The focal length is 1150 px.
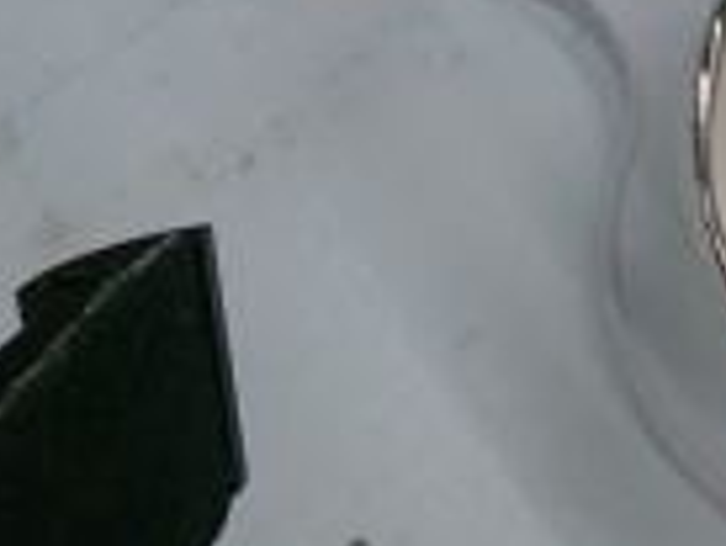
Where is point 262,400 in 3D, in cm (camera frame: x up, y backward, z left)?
(-3.1, -30.3, 2.3)

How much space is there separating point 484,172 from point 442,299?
0.124 feet

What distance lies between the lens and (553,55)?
32.0 centimetres

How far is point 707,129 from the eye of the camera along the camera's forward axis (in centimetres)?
21.4

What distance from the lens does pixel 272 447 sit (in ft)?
0.97

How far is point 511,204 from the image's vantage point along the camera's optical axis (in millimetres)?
304

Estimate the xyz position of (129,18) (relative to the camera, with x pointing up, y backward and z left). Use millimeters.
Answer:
(77, -369, 67)

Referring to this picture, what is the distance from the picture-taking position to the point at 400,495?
0.925 feet

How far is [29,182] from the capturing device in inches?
13.89

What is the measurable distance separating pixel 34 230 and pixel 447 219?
0.12 metres

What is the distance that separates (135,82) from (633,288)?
0.546ft

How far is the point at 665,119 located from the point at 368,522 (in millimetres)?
123

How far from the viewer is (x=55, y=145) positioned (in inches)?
14.01

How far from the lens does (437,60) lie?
1.085 feet

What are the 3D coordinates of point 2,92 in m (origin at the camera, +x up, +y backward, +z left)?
(0.053, -0.369, 0.101)

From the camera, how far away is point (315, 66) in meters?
0.34
